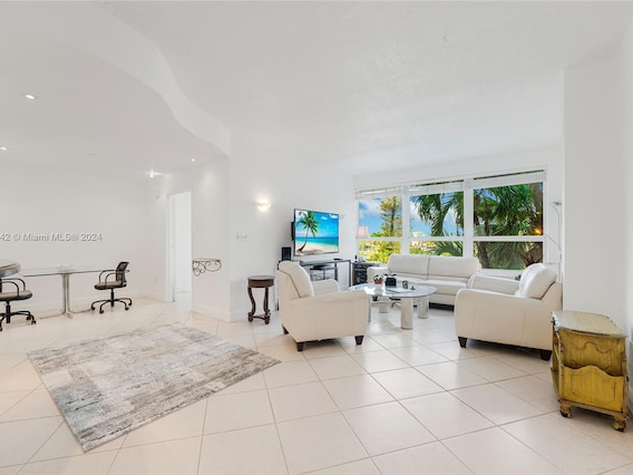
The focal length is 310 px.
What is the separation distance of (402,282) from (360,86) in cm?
299

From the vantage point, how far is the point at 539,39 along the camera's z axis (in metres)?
2.33

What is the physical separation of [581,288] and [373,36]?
268 cm

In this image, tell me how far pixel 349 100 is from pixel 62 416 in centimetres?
366

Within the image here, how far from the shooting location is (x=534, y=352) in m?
3.23

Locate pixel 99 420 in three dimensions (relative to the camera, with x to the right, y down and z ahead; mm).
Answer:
(-1473, 1246, 2083)

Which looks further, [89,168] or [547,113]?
[89,168]

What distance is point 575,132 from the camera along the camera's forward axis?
2.68 metres

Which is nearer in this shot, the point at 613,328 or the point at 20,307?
the point at 613,328

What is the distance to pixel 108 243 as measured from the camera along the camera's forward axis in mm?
5952

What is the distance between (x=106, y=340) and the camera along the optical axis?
12.2 feet

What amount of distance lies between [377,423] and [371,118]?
325 centimetres

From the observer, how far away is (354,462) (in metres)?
1.68

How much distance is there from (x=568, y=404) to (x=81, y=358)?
4.26 m

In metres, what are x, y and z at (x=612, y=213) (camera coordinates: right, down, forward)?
(2.39, -0.19, 2.48)

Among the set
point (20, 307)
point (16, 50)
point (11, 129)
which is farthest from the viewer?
point (20, 307)

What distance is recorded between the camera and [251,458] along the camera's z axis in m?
1.72

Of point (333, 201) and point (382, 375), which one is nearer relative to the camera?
point (382, 375)

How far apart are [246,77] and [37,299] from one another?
205 inches

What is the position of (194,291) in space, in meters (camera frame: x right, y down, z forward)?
(-2.01, 0.89, 5.05)

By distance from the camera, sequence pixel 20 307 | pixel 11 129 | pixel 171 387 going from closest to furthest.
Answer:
pixel 171 387, pixel 11 129, pixel 20 307

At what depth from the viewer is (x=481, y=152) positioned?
17.3 feet

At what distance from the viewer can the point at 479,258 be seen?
19.0ft
